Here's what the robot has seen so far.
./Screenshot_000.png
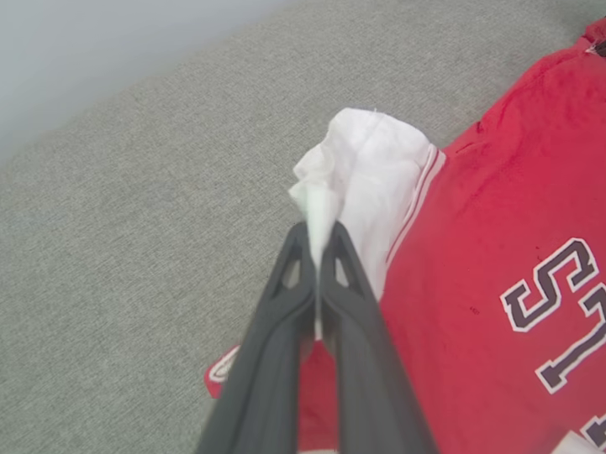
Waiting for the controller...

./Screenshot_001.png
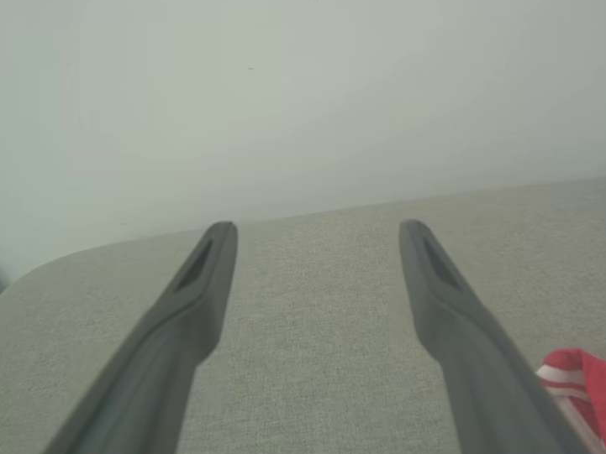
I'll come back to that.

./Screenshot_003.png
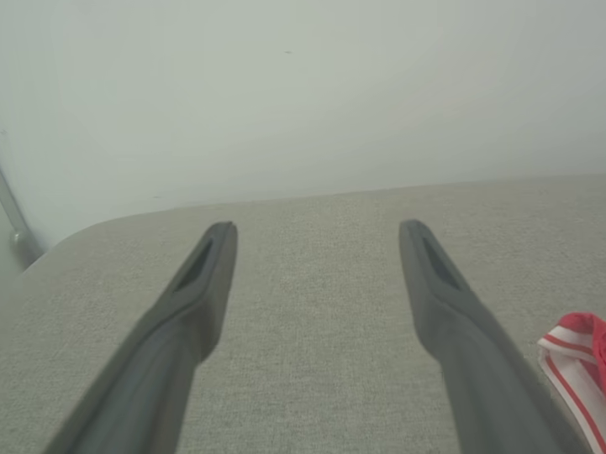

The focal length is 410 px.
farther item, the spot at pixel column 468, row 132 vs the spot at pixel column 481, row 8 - the spot at pixel column 468, row 132
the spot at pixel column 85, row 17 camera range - 25 in
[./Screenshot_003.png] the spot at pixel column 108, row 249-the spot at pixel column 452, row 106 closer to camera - the spot at pixel column 108, row 249
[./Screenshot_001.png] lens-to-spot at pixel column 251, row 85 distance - 24 in
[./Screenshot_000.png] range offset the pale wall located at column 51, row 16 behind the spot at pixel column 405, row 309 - 8 in
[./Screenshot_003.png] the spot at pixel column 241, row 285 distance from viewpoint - 14 in
